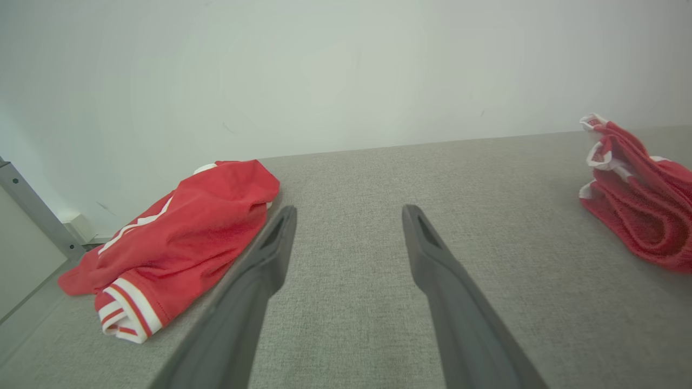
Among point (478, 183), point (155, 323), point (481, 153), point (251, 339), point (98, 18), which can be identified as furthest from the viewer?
point (98, 18)

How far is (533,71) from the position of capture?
541 millimetres

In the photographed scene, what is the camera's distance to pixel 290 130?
24.71 inches

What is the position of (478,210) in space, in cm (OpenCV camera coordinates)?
(13.3, 0.4, 26.8)

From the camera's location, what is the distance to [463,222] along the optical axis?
0.26 metres

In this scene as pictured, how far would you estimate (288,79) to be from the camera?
568 mm

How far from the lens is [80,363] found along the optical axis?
0.20 metres

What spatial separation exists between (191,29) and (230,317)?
2.201 ft

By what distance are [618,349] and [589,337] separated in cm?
1.6

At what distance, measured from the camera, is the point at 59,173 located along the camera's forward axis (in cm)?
71.5

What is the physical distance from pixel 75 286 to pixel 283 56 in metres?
0.51

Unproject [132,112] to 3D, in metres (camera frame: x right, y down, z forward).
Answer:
(-0.522, -0.230, 0.618)

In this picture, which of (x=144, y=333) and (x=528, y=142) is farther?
(x=528, y=142)

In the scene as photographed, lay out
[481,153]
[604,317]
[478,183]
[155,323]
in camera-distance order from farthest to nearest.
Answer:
[481,153], [478,183], [155,323], [604,317]

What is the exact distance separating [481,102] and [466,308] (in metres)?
0.63

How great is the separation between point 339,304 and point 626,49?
2.525ft

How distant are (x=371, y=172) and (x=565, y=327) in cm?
26.0

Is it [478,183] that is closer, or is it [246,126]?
[478,183]

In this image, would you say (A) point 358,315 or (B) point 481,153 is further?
(B) point 481,153

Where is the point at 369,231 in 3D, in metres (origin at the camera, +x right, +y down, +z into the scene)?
(0.022, 0.024, 0.264)

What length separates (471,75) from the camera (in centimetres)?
55.0

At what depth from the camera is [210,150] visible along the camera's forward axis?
26.06 inches

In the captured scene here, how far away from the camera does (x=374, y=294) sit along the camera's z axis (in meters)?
0.21
